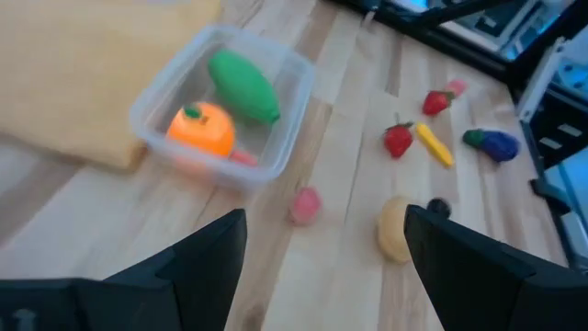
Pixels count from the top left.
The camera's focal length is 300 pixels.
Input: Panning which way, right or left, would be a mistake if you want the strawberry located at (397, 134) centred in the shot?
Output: left
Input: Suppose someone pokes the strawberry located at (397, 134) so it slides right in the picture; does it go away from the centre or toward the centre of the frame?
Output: away from the centre
